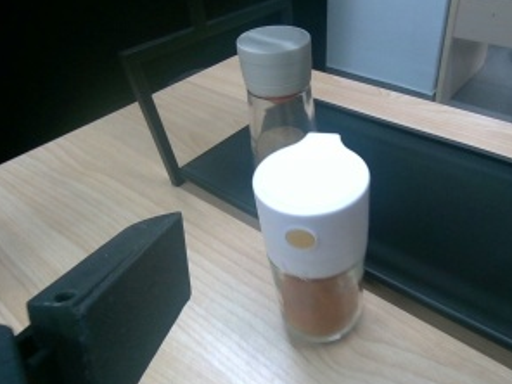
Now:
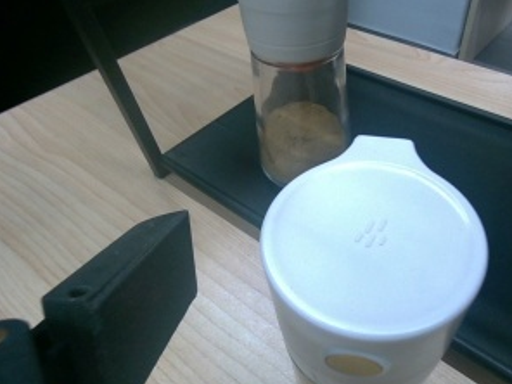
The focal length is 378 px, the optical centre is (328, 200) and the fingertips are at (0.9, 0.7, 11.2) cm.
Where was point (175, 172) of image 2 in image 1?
[189, 180]
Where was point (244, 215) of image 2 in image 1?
[242, 208]
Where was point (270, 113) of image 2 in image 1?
[261, 134]
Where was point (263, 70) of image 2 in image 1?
[255, 102]
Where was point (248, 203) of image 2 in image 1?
[245, 199]
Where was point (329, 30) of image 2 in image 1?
[299, 74]
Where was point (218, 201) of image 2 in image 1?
[222, 199]
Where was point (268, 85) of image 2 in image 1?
[259, 113]
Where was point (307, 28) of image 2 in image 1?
[284, 73]
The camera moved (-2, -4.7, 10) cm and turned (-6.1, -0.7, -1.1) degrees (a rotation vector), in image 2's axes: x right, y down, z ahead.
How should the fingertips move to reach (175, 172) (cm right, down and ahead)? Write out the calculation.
In image 1: (189, 180)
Lens distortion: small
Without the rotation = (189, 180) rotated by (6.1, 0.7, 1.1) degrees = (193, 137)
Shift in y = 137 - 172 = -35 px
Pixels from centre = 137 - 200 = -63 px
Depth = (focal length × move down - pixels from centre × move ahead) / shift = (378 × (-4.7) - (-63) × 10) / (-35) = (-1776.6 - (-630)) / (-35) = -1146.6 / (-35) = 32.8 cm
Right of the camera = (x - centre x) × depth / focal length = (175 - 328) × 32.8 / 378 = -13.3 cm
Down from the camera = (y - centre y) × depth / focal length = (172 - 200) × 32.8 / 378 = -2.4 cm
From the fingertips = (right, down, depth) - fingertips = (-13.3, -2.4, 32.8) - (0.9, 0.7, 11.2) = (-14.2, -3.1, 21.6) cm
If I closed now, would that point be between the fingertips? no
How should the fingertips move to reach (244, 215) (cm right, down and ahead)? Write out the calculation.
In image 1: (242, 208)
Lens distortion: small
Without the rotation = (242, 208) rotated by (6.1, 0.7, 1.1) degrees = (247, 166)
Shift in y = 166 - 215 = -49 px
Pixels from centre = 166 - 200 = -34 px
Depth = (focal length × move down - pixels from centre × move ahead) / shift = (378 × (-4.7) - (-34) × 10) / (-49) = (-1776.6 - (-340)) / (-49) = -1436.6 / (-49) = 29.3 cm
Right of the camera = (x - centre x) × depth / focal length = (244 - 328) × 29.3 / 378 = -6.5 cm
Down from the camera = (y - centre y) × depth / focal length = (215 - 200) × 29.3 / 378 = 1.2 cm
From the fingertips = (right, down, depth) - fingertips = (-6.5, 1.2, 29.3) - (0.9, 0.7, 11.2) = (-7.4, 0.5, 18.1) cm
If I closed now, would that point be between the fingertips? no
